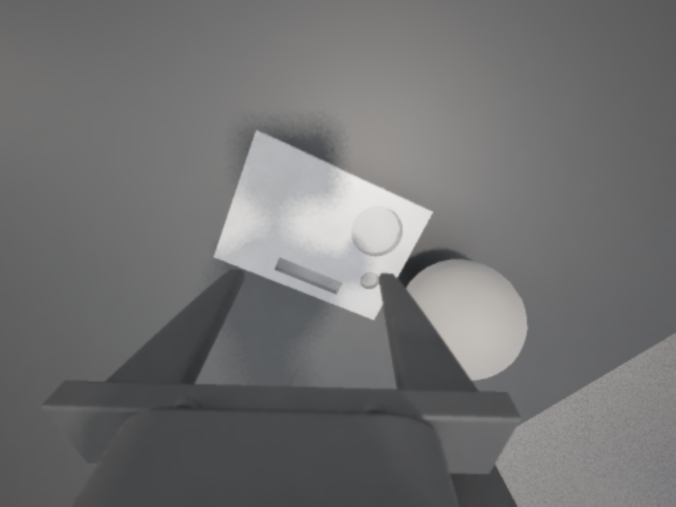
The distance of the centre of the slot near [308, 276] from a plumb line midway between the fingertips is 1.0 in.
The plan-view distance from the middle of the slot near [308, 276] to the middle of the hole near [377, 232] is 1.9 in.
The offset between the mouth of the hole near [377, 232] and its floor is 0.3 in.
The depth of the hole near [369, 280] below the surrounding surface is 0.2 in.
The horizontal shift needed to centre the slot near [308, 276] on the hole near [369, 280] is 1.4 in.
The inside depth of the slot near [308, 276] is 0.2 in.
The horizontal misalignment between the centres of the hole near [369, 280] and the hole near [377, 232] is 1.2 in.
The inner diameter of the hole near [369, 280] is 0.5 in.
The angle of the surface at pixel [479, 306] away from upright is 52°.
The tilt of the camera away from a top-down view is 18°.
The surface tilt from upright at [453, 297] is 38°.
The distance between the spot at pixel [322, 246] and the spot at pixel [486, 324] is 3.6 in.
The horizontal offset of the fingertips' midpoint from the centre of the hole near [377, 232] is 1.3 in.
